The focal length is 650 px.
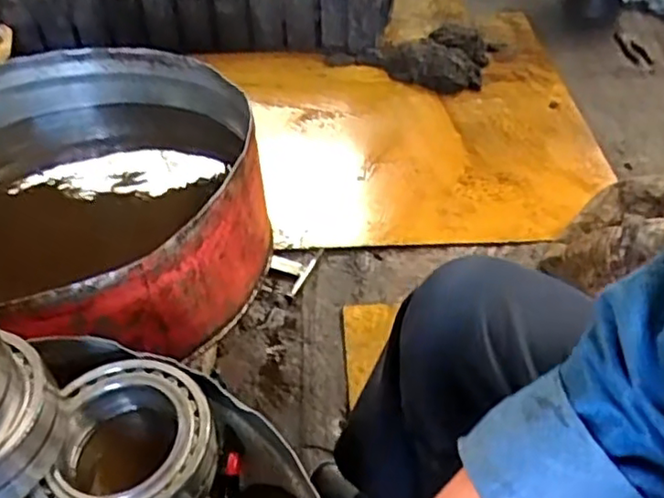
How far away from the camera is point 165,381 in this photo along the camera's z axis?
1.977ft

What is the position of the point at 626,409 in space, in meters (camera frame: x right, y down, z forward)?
(0.148, 0.081, 0.323)

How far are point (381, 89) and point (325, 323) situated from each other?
0.568 metres

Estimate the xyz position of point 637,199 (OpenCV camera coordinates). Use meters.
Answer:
(0.504, -0.079, 1.077)

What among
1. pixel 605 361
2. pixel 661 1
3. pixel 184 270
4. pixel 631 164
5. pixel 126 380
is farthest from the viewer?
pixel 661 1

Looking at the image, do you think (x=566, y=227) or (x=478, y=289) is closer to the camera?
(x=478, y=289)

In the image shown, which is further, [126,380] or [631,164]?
[631,164]

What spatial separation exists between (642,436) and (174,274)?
1.800 feet

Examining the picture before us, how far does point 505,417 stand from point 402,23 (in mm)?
1250

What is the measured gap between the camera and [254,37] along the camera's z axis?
1558 mm

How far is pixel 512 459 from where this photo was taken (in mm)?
341

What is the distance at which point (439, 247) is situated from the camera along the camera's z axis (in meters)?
1.146

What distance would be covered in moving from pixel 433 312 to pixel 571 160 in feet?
2.715

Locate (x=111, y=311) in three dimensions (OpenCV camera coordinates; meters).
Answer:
(-0.243, 0.070, 0.715)

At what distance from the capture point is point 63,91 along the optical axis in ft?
3.350

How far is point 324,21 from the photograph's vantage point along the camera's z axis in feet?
4.833

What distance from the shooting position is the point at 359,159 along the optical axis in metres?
1.298

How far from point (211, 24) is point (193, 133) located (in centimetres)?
57.9

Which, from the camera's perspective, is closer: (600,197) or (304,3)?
(600,197)

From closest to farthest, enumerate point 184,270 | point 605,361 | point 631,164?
point 605,361 → point 184,270 → point 631,164

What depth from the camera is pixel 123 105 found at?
1.042 meters

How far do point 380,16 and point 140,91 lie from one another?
601 mm

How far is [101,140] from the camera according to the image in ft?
3.555
